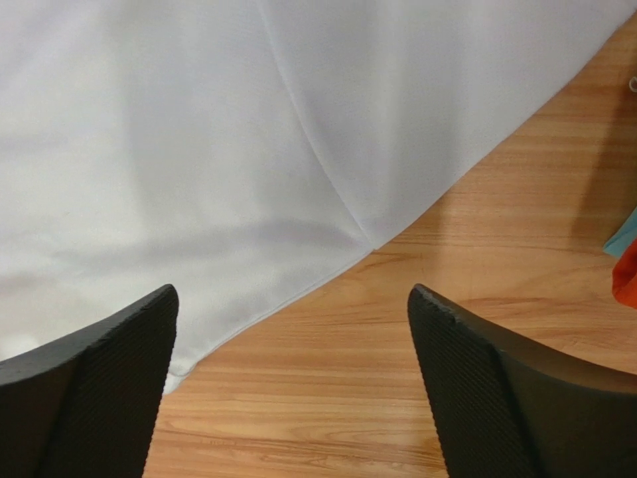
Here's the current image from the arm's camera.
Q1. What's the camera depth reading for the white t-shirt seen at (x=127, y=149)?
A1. 19.5 cm

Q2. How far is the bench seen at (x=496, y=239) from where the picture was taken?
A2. 19.3 cm

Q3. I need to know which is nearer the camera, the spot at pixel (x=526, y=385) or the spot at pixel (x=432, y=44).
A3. the spot at pixel (x=526, y=385)

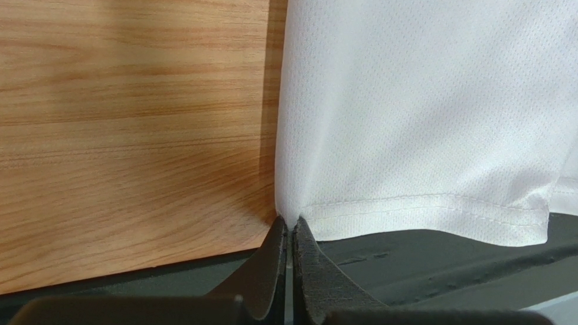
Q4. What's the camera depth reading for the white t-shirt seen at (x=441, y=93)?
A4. 13.9 cm

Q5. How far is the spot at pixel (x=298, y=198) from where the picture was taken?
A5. 14.4 cm

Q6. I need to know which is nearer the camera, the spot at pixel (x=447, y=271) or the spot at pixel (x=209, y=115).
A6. the spot at pixel (x=209, y=115)

